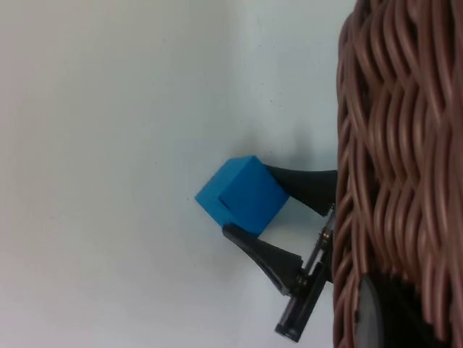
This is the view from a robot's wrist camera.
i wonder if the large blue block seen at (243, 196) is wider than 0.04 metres yes
